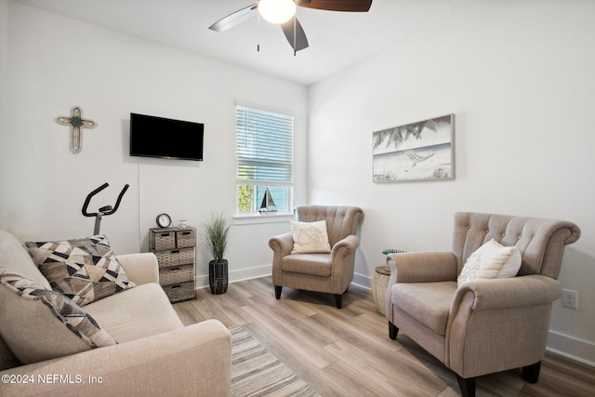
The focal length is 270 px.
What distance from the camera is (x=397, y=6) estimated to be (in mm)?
2404

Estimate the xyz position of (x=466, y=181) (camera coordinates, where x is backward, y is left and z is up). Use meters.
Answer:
(-2.45, -1.53, 0.15)

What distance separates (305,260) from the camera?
280 centimetres

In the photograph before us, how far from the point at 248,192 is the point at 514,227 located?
2909mm

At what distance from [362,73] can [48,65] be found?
128 inches

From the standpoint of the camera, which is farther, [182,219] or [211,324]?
[182,219]

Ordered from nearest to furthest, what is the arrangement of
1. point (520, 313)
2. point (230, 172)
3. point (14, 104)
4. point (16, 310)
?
point (16, 310), point (520, 313), point (14, 104), point (230, 172)

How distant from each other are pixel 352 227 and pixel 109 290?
7.87 ft

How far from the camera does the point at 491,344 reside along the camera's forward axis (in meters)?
1.48

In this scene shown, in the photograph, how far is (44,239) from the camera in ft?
8.16

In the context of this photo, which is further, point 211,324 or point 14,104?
point 14,104

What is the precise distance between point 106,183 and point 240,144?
1.62 metres

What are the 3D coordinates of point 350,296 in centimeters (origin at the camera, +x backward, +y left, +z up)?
(-309, -60, -112)

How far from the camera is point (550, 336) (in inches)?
78.8

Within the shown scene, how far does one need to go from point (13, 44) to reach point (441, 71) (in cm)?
388

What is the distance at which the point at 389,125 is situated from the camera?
10.1ft

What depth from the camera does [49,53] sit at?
250 cm

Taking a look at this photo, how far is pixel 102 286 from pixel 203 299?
1337mm

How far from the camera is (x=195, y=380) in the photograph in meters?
0.89

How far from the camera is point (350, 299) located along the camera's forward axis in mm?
2979

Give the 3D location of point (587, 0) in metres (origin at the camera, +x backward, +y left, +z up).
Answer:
(-1.84, -1.97, 1.35)

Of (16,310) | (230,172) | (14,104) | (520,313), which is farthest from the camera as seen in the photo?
(230,172)

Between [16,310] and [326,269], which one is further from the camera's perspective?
[326,269]
